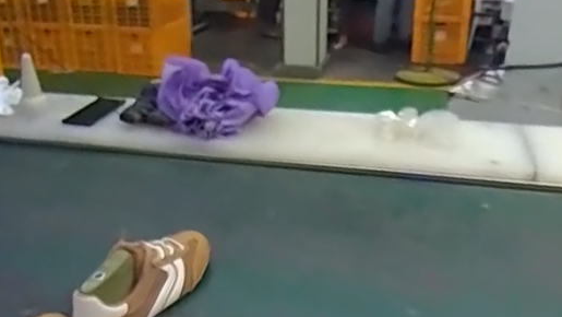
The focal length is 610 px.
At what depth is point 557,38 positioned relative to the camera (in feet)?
4.968

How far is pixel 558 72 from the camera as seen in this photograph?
154.4 cm

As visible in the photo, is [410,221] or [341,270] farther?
[410,221]

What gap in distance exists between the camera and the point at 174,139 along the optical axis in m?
1.288

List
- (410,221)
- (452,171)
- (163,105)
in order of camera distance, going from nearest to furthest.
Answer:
(410,221)
(452,171)
(163,105)

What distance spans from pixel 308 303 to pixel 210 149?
523 mm

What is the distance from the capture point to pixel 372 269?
0.933m

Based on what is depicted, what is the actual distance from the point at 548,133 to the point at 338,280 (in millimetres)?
605

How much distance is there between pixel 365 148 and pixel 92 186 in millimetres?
542

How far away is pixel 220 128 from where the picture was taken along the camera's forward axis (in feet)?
4.143

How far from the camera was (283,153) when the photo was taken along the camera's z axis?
1.272 m

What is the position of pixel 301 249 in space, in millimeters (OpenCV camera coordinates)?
(32, 145, 982)

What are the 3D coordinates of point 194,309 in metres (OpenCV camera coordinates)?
(-0.116, 0.202, 0.818)

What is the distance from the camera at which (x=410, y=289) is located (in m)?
0.882

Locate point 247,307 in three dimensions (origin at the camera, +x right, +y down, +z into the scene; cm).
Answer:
(-4.5, 19.7, 81.3)

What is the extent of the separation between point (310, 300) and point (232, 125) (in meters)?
0.525

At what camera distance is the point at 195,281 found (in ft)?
2.808

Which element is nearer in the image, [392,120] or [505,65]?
[392,120]

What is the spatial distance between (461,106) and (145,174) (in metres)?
0.915

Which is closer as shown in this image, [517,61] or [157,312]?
[157,312]

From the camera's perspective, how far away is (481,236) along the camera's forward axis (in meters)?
0.997

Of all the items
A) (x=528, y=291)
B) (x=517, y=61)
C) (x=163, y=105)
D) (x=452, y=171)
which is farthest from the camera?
(x=517, y=61)
